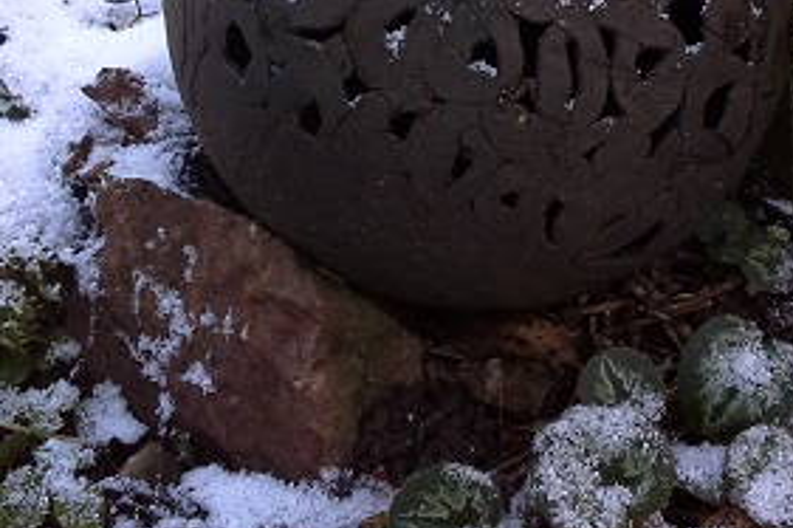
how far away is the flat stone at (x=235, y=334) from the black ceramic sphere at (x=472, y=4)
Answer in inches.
7.4 in
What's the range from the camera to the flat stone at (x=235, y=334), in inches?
33.3 in
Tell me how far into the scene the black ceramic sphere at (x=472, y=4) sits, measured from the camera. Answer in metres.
0.760 m
